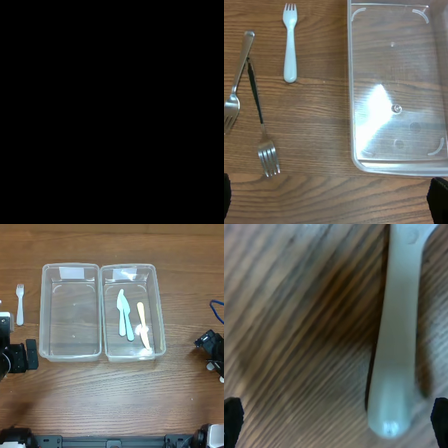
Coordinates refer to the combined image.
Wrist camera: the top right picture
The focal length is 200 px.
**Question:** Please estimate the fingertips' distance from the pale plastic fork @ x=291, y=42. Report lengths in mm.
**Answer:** Close to 313 millimeters.

